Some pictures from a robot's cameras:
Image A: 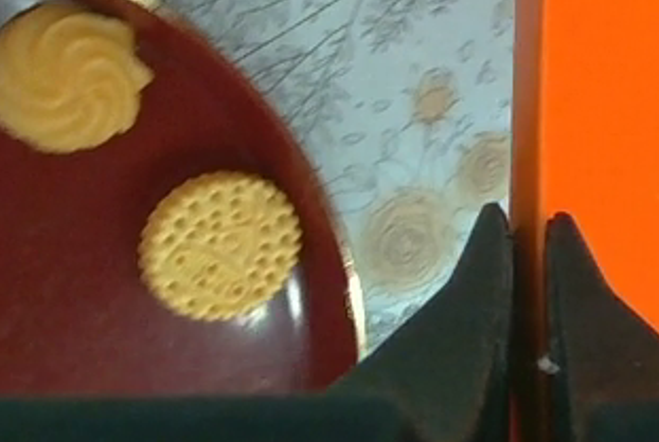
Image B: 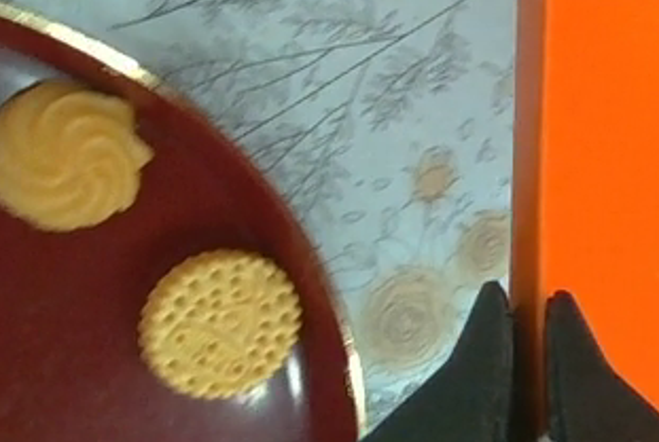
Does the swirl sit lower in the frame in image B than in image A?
yes

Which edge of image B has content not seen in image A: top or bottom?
top

